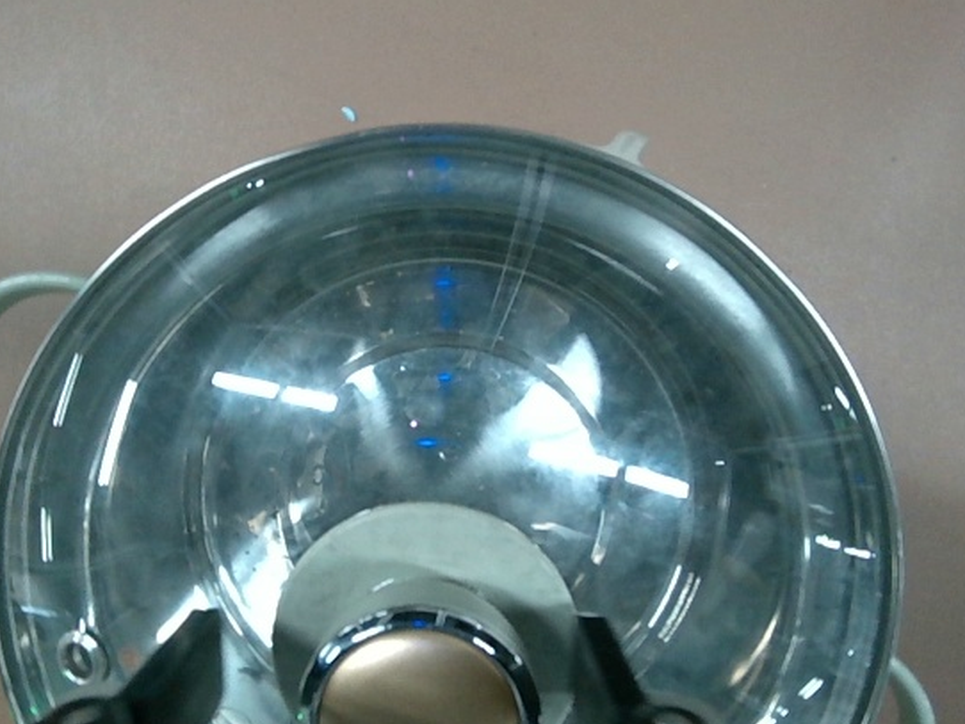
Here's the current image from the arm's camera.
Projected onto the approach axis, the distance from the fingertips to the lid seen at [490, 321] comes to 42mm.
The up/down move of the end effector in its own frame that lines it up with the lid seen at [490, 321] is 81mm up.
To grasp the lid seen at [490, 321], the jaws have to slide right.
